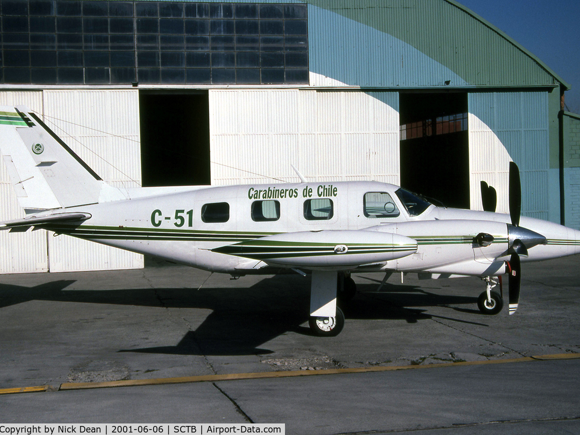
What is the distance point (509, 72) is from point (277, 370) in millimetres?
18177

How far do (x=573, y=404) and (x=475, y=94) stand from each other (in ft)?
57.5

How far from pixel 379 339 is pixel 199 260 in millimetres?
4031

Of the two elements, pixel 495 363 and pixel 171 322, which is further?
pixel 171 322

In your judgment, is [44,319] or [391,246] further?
[44,319]

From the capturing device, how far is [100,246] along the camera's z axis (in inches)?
763

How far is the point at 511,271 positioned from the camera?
32.1ft

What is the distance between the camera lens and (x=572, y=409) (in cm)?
586

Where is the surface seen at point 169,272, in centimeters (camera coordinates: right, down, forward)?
(-432, 198, 1915)

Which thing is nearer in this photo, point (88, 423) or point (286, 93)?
point (88, 423)

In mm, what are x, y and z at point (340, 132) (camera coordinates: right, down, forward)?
(1955, -3257, 20450)

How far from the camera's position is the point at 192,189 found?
38.8ft

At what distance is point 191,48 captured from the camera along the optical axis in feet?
64.5

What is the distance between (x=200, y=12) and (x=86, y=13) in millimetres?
4081

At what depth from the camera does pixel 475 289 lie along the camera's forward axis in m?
14.5

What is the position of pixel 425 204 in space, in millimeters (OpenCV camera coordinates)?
(2745, -254, 10808)

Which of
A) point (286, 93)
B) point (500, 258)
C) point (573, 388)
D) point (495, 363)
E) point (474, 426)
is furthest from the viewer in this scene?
point (286, 93)

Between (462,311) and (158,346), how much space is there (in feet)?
21.4

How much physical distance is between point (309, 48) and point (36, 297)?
1276 cm

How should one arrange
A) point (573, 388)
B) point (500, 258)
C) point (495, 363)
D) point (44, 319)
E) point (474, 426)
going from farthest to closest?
point (44, 319) → point (500, 258) → point (495, 363) → point (573, 388) → point (474, 426)

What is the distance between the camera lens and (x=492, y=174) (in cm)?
2156

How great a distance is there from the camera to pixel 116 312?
40.3ft

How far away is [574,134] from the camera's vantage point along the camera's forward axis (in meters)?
22.4
